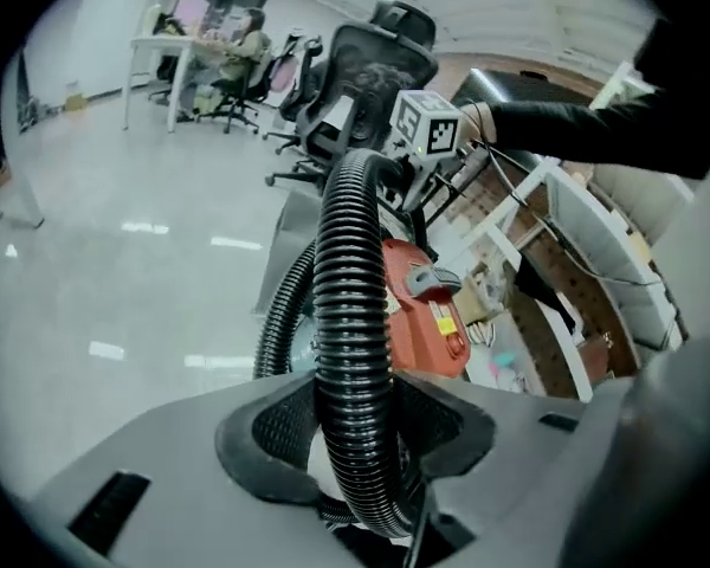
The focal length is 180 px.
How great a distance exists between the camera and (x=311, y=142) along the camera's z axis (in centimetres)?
75.7

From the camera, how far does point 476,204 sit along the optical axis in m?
1.34

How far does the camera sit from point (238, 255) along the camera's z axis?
2.065 ft

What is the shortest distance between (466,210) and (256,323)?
5.944 feet

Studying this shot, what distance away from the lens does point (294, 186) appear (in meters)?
1.14

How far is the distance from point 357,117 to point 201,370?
117.6cm

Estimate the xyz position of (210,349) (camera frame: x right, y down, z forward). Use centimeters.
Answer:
(-40.9, 18.6, 40.9)

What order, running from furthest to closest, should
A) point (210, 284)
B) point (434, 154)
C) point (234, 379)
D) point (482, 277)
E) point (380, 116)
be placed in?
point (482, 277)
point (380, 116)
point (210, 284)
point (234, 379)
point (434, 154)

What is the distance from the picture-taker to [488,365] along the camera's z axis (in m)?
0.80

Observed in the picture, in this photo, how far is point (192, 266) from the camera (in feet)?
1.63

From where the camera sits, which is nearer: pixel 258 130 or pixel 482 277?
pixel 482 277

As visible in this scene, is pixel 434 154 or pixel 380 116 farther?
pixel 380 116

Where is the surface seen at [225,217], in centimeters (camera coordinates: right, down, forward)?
(-59.7, -30.7, 69.2)

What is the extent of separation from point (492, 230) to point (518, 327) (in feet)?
2.67

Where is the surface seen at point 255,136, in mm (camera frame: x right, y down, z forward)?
(-1030, -1510, 1380)

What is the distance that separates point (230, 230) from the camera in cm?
66.9

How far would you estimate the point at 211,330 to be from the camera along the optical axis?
43.8 cm

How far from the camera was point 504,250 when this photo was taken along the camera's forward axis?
0.67m

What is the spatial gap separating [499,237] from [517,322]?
0.78 metres

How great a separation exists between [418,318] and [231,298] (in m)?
0.58

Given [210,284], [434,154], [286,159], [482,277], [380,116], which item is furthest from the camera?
[286,159]

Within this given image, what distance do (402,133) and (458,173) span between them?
1257 mm

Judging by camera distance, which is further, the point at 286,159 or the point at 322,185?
the point at 286,159
